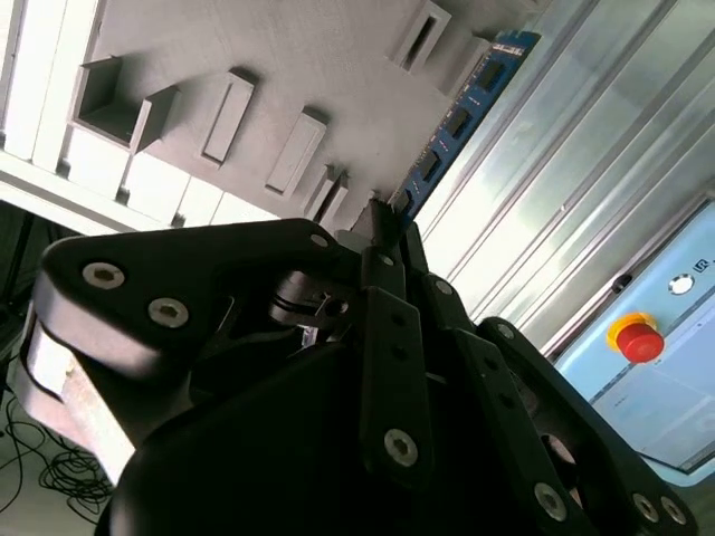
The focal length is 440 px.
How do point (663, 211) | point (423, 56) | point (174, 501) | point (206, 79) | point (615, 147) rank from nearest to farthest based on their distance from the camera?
1. point (174, 501)
2. point (423, 56)
3. point (206, 79)
4. point (615, 147)
5. point (663, 211)

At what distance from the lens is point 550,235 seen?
0.326 m

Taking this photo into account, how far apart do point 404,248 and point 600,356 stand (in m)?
0.276

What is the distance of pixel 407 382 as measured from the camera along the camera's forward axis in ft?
0.264

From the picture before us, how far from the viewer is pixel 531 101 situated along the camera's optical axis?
277 mm

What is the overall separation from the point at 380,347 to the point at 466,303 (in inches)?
11.12

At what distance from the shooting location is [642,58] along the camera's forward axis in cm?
26.6

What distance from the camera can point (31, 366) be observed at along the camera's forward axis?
3.18 inches

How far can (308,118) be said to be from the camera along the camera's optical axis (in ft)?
0.858

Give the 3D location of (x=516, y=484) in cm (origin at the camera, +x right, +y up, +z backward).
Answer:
(2.5, -3.5, -6.9)

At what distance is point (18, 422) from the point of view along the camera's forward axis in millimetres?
1410

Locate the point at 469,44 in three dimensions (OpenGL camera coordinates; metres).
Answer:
(0.064, 0.124, -0.248)

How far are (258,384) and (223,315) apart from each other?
0.029 meters

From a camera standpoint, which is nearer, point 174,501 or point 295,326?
point 174,501

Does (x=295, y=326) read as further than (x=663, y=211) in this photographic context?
No

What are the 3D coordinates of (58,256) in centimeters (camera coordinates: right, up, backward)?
(-5.0, 0.1, -7.3)

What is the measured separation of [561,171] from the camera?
301 mm

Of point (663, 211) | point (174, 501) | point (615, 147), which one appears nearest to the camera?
point (174, 501)

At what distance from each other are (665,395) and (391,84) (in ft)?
1.134

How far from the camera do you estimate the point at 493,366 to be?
99mm

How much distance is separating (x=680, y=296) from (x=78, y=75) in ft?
1.334

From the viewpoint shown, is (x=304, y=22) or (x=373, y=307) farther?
(x=304, y=22)

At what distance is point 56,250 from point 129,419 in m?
0.031
